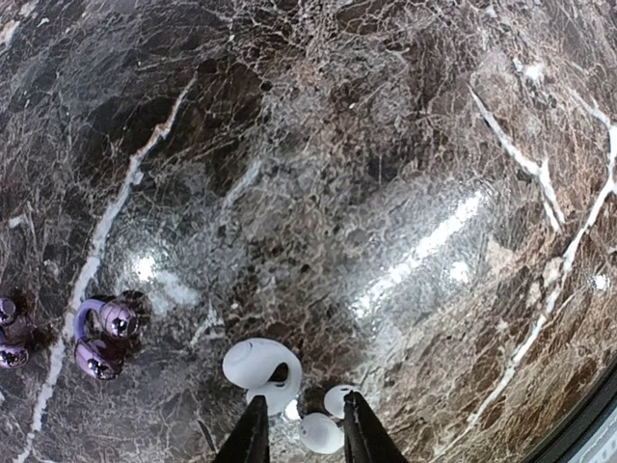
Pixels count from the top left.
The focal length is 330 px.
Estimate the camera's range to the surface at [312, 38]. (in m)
About 0.096 meters
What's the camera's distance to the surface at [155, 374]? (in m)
About 0.106 meters
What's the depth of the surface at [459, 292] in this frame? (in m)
About 0.110 meters
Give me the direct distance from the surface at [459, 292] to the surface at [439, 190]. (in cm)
About 3.8 centimeters
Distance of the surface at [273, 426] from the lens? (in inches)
About 4.4 inches
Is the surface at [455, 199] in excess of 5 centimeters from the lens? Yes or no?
Yes
